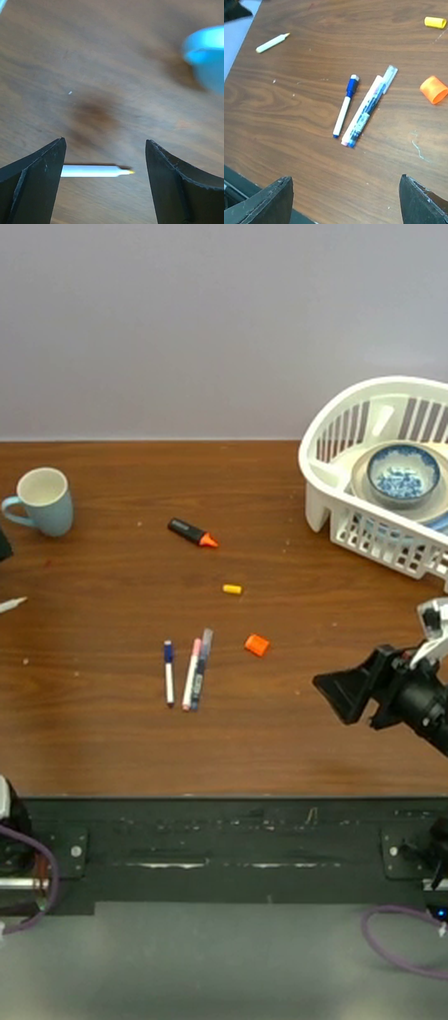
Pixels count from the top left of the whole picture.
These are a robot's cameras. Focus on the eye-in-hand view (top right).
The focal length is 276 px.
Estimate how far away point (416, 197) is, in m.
0.11
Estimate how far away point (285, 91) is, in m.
0.58
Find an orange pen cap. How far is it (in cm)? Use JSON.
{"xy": [434, 89], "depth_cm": 36.4}
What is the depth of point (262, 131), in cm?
58.3
